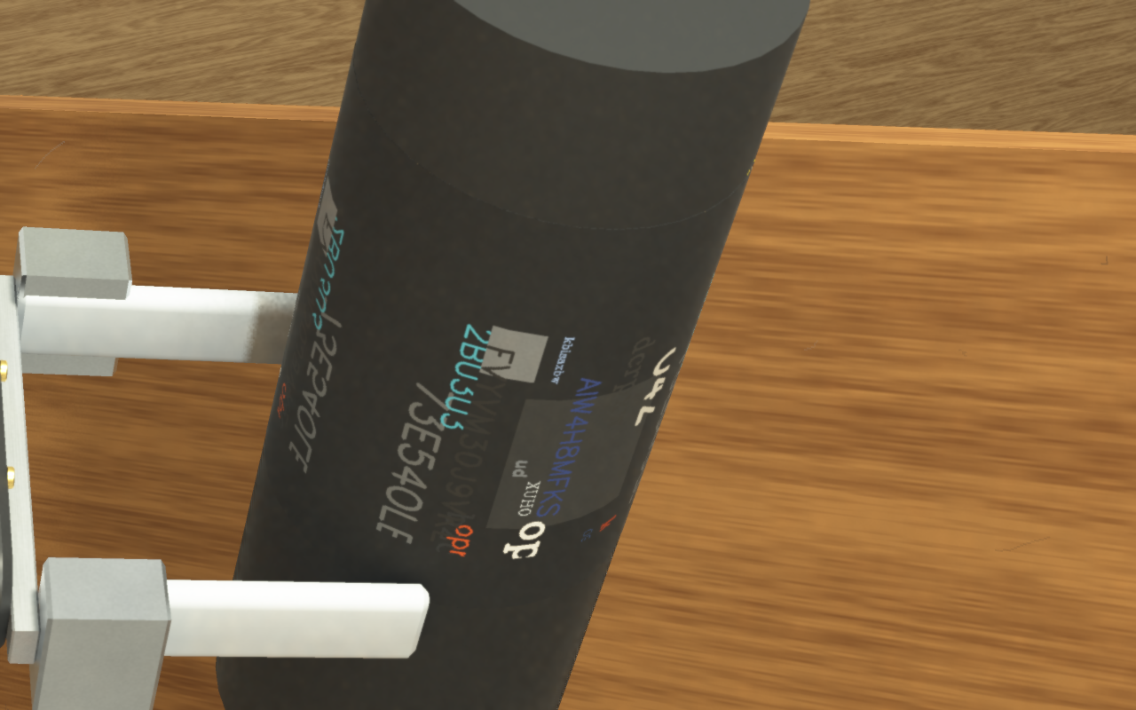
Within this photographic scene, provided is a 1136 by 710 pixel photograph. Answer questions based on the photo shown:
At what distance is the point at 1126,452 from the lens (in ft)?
2.75

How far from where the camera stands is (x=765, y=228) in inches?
35.01

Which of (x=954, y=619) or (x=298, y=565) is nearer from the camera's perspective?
(x=298, y=565)

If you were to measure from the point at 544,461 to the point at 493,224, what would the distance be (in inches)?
2.64

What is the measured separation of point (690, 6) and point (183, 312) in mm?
178

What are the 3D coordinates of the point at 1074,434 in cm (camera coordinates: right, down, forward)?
(15.3, 2.4, 84.7)

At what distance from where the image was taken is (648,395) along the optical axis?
615mm

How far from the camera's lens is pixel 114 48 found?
8.810ft

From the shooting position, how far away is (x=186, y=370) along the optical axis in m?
1.06

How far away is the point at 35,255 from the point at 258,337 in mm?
58

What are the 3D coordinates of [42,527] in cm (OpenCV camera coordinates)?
(-21.4, 7.0, 114.2)

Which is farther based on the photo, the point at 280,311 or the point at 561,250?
the point at 280,311

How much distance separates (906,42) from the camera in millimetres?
3068

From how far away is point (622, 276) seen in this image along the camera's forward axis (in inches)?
22.70

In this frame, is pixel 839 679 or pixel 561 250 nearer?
pixel 561 250

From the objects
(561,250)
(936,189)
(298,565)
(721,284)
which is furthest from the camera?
(721,284)

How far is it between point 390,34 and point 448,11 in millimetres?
22

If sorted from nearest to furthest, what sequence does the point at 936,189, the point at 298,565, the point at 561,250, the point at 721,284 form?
1. the point at 561,250
2. the point at 298,565
3. the point at 936,189
4. the point at 721,284

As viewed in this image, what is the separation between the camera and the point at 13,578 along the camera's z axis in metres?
0.61

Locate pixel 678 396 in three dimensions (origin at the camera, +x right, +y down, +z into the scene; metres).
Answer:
(0.037, 0.014, 0.930)

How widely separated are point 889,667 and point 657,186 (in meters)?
0.39

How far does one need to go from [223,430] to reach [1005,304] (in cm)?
34.2

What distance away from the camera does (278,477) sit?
2.126ft
